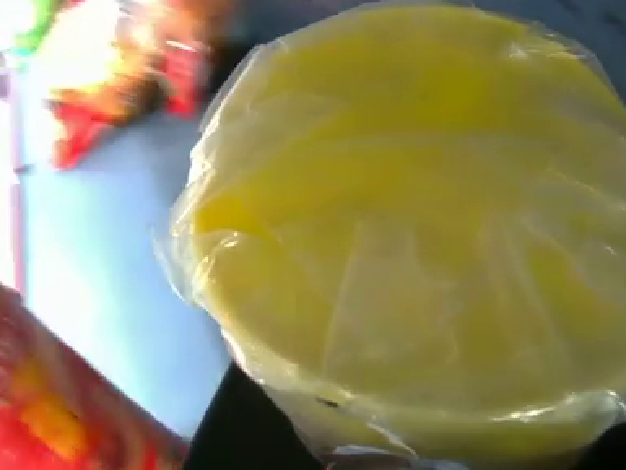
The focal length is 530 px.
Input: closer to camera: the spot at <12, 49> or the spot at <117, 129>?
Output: Depth-wise, of the spot at <12, 49> and the spot at <117, 129>, the nearer is the spot at <117, 129>.
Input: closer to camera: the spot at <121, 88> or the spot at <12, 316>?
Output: Depth-wise, of the spot at <121, 88> and the spot at <12, 316>, the nearer is the spot at <12, 316>.
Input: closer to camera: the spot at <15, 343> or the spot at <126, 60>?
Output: Depth-wise, of the spot at <15, 343> and the spot at <126, 60>, the nearer is the spot at <15, 343>.
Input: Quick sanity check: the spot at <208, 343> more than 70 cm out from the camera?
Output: no
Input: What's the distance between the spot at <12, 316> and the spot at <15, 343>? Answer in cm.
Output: In the real scene, the spot at <12, 316> and the spot at <15, 343> are separated by 1.0 cm, point to point.
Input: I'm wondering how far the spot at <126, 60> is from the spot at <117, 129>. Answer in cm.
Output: Between the spot at <117, 129> and the spot at <126, 60>, the distance is 7.3 cm.
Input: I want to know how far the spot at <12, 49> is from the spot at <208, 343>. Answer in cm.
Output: Taking depth into account, the spot at <12, 49> and the spot at <208, 343> are 57.6 cm apart.
